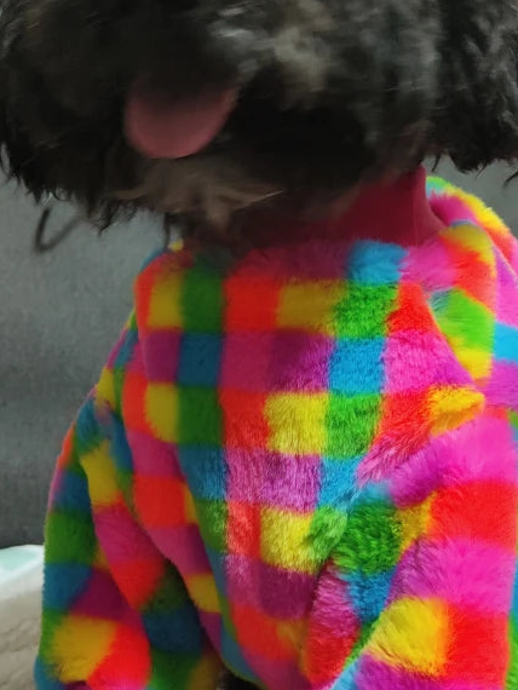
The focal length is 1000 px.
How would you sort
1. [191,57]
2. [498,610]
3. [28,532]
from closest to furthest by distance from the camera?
1. [191,57]
2. [498,610]
3. [28,532]

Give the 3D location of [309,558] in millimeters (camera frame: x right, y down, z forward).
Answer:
(29, 125, 589)

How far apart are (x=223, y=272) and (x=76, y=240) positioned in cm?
59

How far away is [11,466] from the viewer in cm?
112

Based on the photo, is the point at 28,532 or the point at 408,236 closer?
the point at 408,236

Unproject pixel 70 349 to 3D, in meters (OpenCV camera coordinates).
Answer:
(-0.22, 0.00, 1.14)

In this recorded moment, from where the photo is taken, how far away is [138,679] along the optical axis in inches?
28.5

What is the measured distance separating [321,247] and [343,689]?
26cm

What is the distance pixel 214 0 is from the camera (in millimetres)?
464

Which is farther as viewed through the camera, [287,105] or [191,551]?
[191,551]

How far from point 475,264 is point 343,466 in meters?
0.16

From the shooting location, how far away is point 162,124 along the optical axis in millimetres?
522

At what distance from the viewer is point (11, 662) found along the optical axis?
3.03 ft

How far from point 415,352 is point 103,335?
0.63 m

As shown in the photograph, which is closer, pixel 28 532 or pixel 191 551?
pixel 191 551

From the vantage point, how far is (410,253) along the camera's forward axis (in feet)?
2.02

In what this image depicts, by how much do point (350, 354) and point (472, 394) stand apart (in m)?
0.07

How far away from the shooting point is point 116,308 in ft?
3.80

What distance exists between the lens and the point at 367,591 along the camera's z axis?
23.0 inches

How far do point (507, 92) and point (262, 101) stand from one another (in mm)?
158

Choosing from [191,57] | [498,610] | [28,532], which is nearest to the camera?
[191,57]

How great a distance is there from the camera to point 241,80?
1.57 feet

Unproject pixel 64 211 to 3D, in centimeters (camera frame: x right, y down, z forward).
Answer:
(-24, -16, 121)
